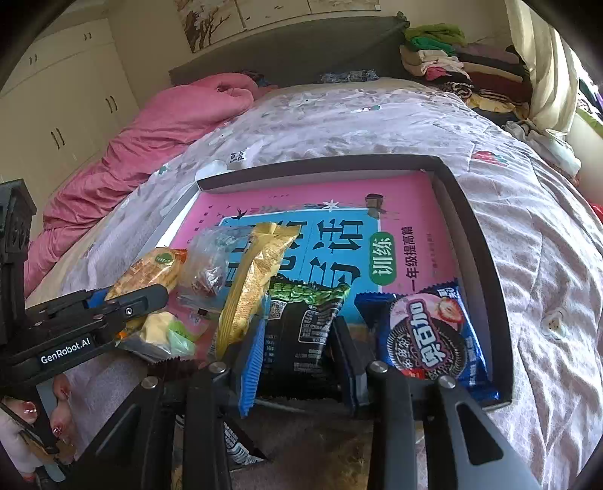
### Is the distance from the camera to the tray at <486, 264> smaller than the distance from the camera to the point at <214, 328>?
yes

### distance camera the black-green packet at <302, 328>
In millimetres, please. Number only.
110

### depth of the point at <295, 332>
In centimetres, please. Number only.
11.0

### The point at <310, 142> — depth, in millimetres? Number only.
374

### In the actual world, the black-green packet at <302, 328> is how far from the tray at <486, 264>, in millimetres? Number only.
120

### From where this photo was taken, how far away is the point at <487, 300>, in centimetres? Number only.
10.3

